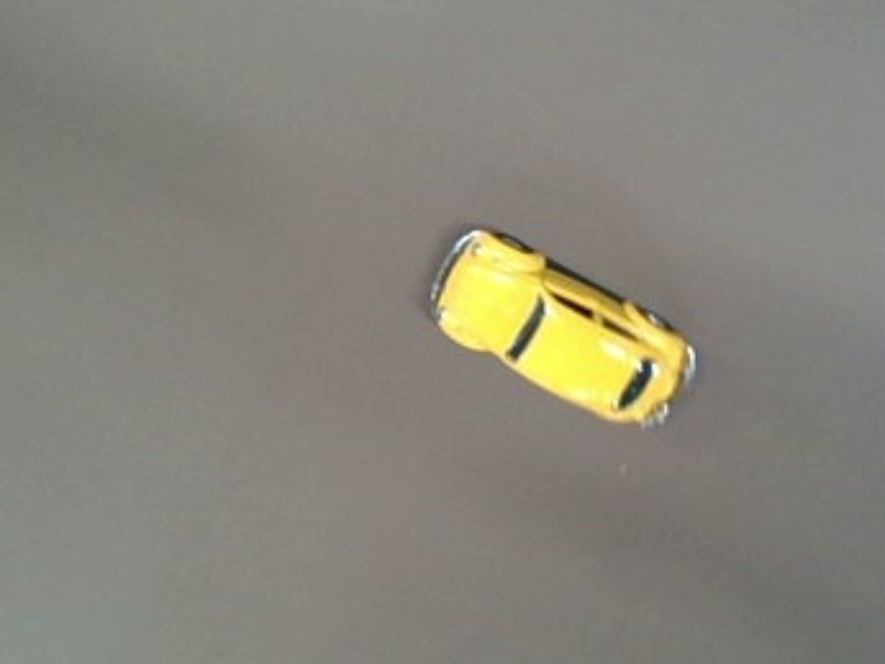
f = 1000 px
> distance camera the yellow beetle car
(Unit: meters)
0.390 m
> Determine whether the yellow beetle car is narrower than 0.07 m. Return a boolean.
True
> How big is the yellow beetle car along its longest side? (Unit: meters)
0.109 m
